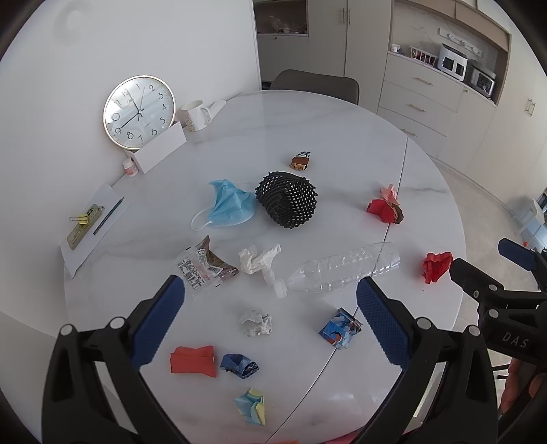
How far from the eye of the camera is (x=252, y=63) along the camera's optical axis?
86.7 centimetres

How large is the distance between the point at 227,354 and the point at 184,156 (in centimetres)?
56.5

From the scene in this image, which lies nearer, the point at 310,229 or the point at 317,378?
the point at 317,378

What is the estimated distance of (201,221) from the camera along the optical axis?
0.448m

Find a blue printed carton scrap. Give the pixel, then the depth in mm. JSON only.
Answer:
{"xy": [340, 329], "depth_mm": 286}

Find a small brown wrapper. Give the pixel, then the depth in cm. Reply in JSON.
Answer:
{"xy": [301, 161], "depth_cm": 51.4}

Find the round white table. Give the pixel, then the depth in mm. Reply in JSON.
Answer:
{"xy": [342, 137], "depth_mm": 610}

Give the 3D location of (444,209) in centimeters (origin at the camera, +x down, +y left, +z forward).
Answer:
(-3.2, -47.2, 42.1)

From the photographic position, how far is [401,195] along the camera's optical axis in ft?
1.496

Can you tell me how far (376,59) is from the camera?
1291mm

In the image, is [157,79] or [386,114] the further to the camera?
[386,114]

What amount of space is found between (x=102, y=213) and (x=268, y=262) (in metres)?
0.526

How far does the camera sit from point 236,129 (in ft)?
2.200

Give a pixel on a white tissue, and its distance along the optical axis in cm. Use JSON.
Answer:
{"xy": [258, 260], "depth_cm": 35.8}

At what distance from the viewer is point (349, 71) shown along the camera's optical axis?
153.5cm

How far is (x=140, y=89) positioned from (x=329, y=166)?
0.630m

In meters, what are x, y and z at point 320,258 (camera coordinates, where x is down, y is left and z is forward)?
(0.068, -0.095, 0.381)

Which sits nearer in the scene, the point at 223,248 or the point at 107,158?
the point at 223,248

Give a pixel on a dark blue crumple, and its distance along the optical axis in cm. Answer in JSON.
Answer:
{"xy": [239, 365], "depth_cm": 26.7}

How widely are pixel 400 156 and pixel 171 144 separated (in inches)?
29.33

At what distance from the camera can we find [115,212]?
1.609 ft

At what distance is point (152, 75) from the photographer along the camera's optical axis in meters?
0.496

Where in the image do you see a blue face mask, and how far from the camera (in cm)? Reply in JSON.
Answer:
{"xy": [229, 205], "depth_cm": 41.0}
